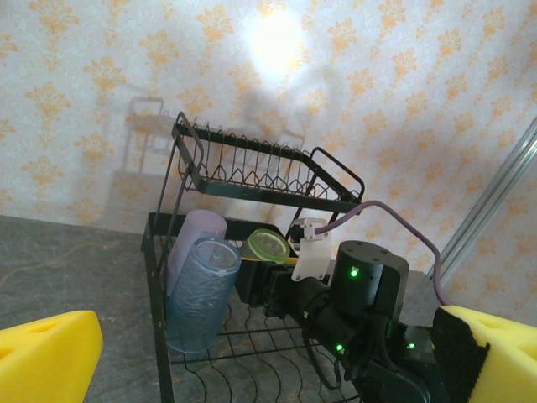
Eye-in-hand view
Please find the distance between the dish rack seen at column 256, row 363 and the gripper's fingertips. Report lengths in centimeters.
42
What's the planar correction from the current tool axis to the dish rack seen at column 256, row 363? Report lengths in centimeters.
2 to the left, 33 down
